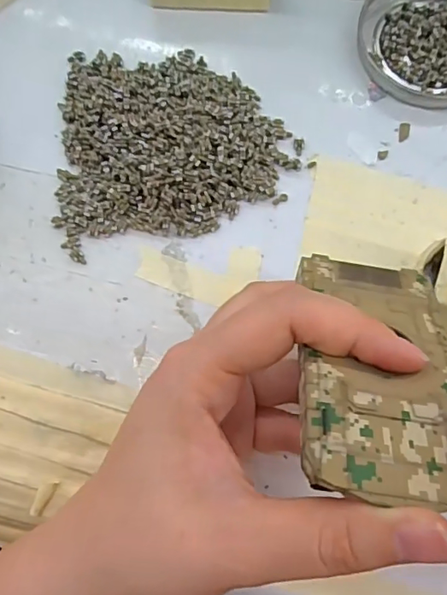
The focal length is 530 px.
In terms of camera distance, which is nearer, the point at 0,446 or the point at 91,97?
the point at 0,446

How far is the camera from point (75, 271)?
24.5 centimetres

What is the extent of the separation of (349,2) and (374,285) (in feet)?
0.611

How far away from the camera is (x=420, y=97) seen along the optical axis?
0.899 feet

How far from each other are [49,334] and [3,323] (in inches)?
0.85

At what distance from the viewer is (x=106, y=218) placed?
24.8 centimetres

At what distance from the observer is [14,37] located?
28.3cm

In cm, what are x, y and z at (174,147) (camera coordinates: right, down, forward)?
(-2.3, -7.2, 25.6)

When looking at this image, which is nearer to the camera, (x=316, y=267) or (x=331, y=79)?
(x=316, y=267)

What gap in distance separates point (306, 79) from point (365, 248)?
0.098 m

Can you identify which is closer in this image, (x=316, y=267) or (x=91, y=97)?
(x=316, y=267)

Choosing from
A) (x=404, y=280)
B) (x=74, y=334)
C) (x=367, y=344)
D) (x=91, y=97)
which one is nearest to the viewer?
(x=367, y=344)

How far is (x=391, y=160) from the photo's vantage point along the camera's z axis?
263 millimetres

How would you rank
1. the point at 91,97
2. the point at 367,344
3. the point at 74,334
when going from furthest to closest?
the point at 91,97 > the point at 74,334 > the point at 367,344

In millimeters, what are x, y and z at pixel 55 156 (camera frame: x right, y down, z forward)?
(-83, -69, 261)

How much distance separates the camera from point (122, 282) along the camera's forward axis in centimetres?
24.4

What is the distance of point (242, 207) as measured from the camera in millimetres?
254

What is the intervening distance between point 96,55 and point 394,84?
156 mm

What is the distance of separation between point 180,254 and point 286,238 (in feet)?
0.167

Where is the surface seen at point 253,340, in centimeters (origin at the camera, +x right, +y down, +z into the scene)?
(0.9, 1.3, 16.0)

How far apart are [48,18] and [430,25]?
203mm

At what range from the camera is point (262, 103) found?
0.272 m

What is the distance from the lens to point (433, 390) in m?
0.157
